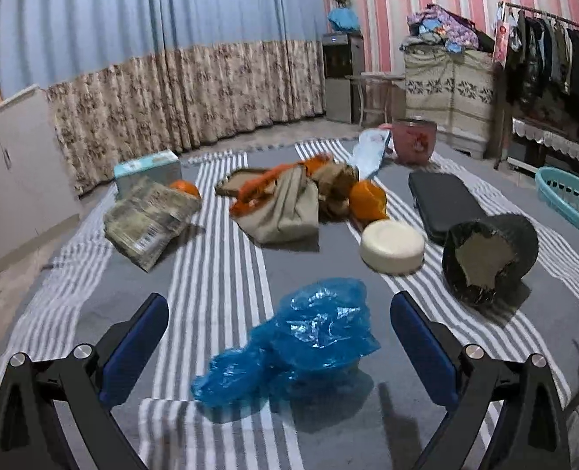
- Could you estimate how far the point at column 237, row 126 is from the camera? No need to be exact. Write numbers in words.
- eight feet
- How far apart are the point at column 289, row 121 and the point at column 344, row 149 in real space, point to point? No need to be exact. Write numbers in words.
- nine feet
- Ranking the point at column 289, row 121 and the point at column 149, row 340 by distance from the camera, which comes out farther?
- the point at column 289, row 121
